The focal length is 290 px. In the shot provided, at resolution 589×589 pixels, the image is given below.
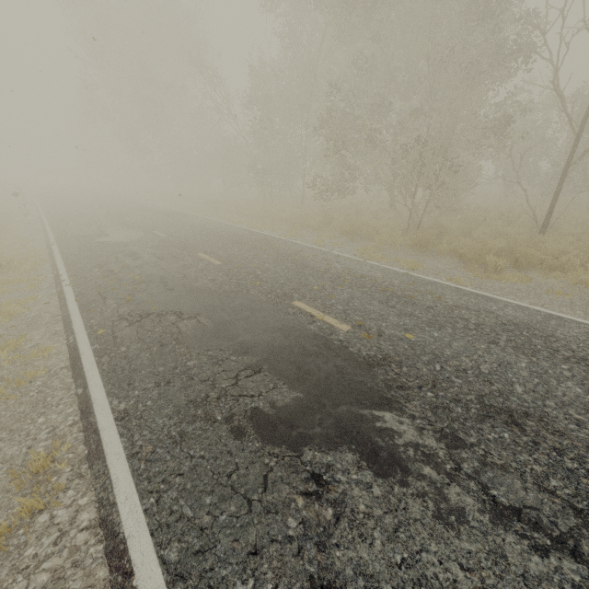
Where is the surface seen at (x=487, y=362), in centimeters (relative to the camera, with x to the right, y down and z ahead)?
(276, 97, 422)

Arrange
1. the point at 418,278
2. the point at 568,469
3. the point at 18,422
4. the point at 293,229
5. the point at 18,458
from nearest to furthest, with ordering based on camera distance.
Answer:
1. the point at 568,469
2. the point at 18,458
3. the point at 18,422
4. the point at 418,278
5. the point at 293,229

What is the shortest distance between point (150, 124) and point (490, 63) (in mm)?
29088

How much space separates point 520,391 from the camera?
367 cm

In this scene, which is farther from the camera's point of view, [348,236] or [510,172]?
[510,172]

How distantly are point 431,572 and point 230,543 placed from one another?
152cm

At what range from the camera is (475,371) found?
13.3 ft

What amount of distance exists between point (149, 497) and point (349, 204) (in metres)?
18.2

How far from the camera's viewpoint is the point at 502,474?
2729 mm

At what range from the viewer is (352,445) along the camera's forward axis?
306 cm

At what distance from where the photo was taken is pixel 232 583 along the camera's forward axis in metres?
2.14

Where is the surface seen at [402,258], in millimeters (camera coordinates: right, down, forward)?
(3514, -1181, 9570)

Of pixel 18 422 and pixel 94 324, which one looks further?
pixel 94 324

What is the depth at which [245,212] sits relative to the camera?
17.9m

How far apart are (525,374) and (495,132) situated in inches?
539

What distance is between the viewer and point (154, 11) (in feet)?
85.3

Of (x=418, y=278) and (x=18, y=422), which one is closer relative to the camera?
(x=18, y=422)

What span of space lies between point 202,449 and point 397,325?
12.0 feet

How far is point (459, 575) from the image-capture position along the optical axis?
82.6 inches

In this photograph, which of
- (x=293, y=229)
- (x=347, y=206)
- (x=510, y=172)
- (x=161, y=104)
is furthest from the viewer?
(x=161, y=104)

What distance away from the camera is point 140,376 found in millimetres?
4258

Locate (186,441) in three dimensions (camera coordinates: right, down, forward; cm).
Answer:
(-119, 161, 324)
